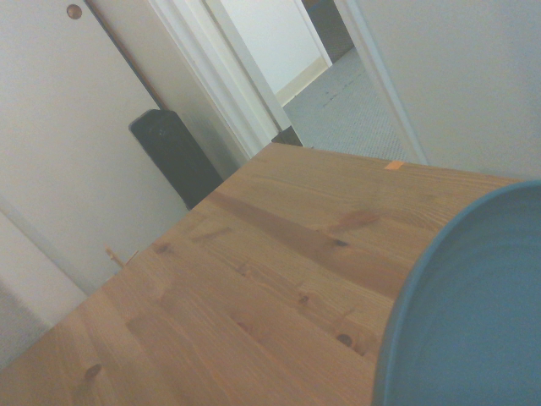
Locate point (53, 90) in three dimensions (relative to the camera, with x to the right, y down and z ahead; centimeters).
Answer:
(-85.4, -47.4, 205.7)

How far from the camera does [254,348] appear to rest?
1.605 feet

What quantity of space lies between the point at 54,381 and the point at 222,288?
245 mm

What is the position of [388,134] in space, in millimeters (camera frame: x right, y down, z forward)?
(526, -331, 2245)

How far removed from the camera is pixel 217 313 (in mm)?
567

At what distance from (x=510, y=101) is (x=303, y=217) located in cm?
43.0

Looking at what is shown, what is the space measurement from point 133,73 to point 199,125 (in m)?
0.366

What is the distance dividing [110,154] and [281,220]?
68.31 inches

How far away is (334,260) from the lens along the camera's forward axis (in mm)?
530

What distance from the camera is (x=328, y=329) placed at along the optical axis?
457 mm

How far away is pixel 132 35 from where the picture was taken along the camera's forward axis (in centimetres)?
207.2

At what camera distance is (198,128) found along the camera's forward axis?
2.256 meters

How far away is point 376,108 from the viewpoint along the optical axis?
2.504 metres

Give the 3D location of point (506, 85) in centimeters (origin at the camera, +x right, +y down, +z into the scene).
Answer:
(37.0, -19.2, 80.1)

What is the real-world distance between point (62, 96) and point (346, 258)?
1.872 meters

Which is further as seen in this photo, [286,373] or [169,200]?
[169,200]

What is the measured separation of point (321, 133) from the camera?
2620 mm

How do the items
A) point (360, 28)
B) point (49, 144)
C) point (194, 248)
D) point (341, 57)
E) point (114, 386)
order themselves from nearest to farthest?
1. point (114, 386)
2. point (194, 248)
3. point (360, 28)
4. point (49, 144)
5. point (341, 57)

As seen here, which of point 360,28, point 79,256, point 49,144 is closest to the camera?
point 360,28

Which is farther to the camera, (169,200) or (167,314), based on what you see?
(169,200)

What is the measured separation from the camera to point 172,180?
2.146 meters

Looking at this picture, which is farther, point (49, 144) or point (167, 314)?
point (49, 144)

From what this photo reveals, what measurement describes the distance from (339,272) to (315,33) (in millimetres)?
2985
